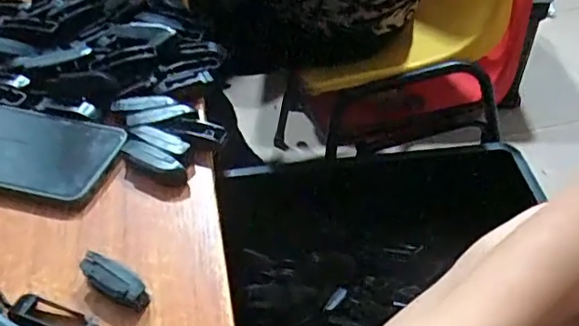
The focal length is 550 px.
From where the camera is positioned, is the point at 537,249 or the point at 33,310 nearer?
the point at 537,249

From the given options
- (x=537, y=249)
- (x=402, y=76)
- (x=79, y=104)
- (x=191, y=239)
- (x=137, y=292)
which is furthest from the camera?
(x=402, y=76)

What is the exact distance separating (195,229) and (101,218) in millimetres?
69

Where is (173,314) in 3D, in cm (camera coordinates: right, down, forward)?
(-7.0, 9.2, 34.6)

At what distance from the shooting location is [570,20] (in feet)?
4.80

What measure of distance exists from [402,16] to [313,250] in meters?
0.38

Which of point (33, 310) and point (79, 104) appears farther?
point (79, 104)

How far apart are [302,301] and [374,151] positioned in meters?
0.25

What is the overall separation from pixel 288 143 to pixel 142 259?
2.980 feet

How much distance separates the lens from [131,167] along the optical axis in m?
0.43

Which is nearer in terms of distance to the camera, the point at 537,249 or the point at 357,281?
the point at 537,249

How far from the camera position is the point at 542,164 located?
3.975ft

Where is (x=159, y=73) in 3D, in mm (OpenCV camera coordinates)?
(-112, -79, 484)

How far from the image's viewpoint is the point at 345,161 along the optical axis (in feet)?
2.80

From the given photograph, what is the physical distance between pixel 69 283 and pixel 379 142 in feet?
1.91

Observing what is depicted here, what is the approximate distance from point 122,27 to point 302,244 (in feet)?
1.43

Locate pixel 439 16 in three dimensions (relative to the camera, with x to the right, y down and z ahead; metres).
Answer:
(0.239, -0.233, 0.844)

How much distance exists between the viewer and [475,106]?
85.2cm

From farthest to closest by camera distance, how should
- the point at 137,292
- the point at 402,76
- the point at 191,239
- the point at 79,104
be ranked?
the point at 402,76, the point at 79,104, the point at 191,239, the point at 137,292

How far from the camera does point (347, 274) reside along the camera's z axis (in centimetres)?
82.2

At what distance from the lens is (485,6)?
826mm

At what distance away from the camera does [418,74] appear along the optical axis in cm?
80.6

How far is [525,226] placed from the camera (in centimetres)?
31.6
